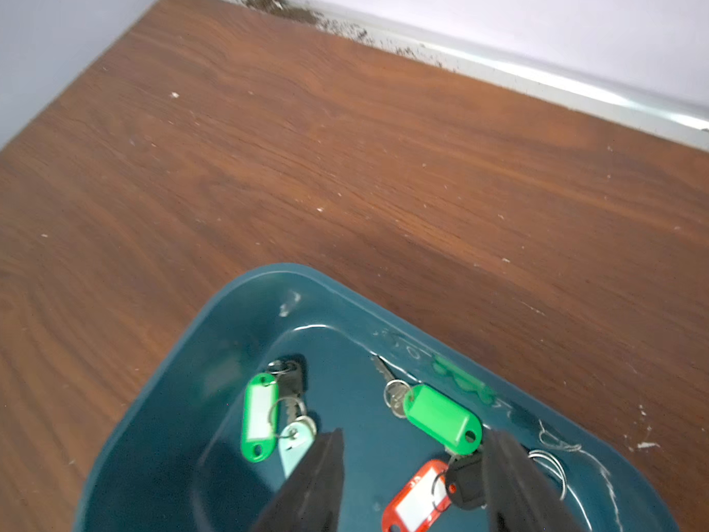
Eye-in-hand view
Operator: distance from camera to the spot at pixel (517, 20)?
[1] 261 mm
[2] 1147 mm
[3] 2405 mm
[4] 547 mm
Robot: [1] 261 mm
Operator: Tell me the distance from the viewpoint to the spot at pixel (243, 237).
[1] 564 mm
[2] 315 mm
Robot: [2] 315 mm
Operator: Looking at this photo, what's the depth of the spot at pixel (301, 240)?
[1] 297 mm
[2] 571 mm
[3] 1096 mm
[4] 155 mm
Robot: [1] 297 mm
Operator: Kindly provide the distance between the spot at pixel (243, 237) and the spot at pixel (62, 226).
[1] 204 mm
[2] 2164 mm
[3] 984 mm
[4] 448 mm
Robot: [1] 204 mm
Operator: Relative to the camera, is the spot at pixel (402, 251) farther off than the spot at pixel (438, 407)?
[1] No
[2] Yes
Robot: [2] Yes
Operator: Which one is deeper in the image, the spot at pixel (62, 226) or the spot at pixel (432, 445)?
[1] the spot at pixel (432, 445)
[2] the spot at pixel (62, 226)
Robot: [2] the spot at pixel (62, 226)
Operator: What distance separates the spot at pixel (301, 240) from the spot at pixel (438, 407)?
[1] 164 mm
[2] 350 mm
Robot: [1] 164 mm
